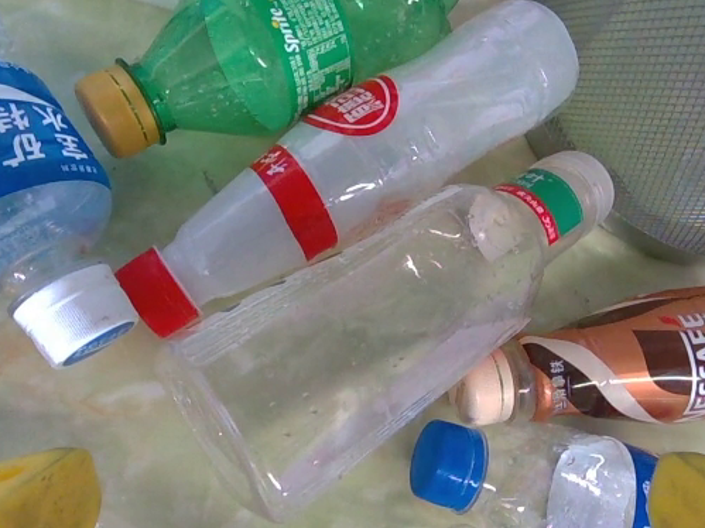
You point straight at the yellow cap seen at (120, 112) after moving 3 in to the left and 1 in up.
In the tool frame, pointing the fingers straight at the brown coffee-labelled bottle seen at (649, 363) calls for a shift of 4 in to the right and 3 in down.
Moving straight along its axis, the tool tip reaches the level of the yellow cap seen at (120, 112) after 5 in.
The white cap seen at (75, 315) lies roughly 4 in from the fingertips.
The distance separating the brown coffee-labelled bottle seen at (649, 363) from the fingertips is 7 in.
